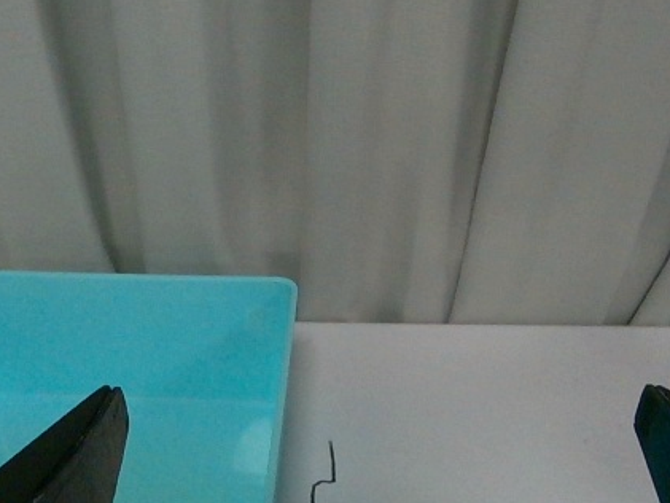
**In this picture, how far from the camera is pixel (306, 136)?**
17.7 inches

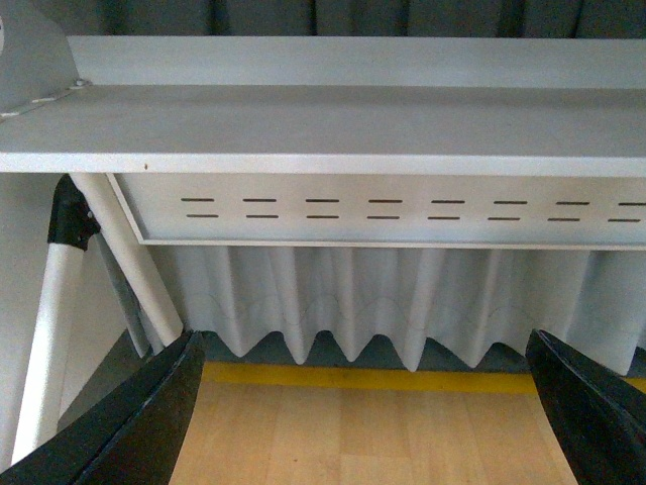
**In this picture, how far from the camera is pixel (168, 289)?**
29.2 inches

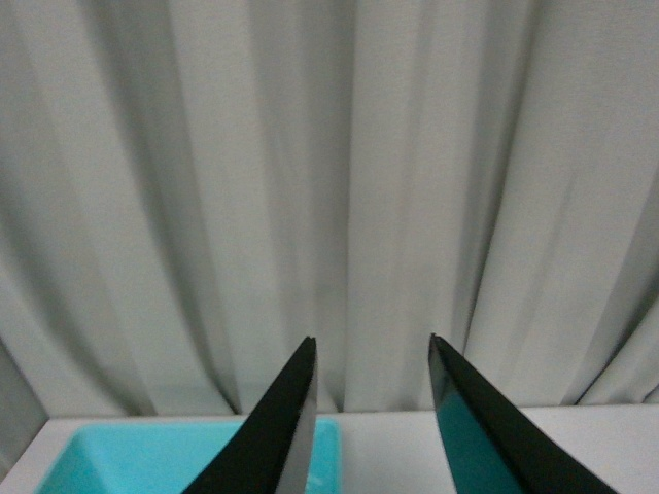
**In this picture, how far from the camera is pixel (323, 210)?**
14.0 inches

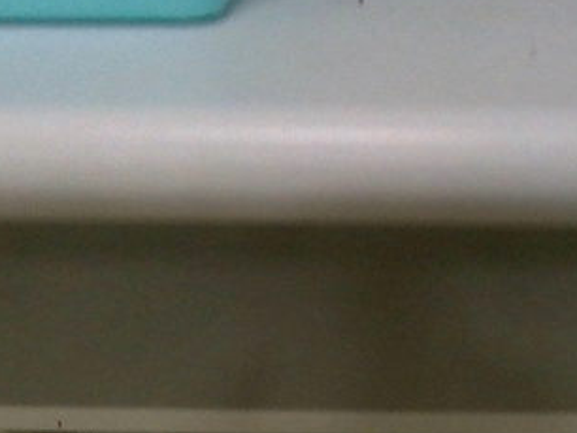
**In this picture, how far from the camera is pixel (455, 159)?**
7.5 inches

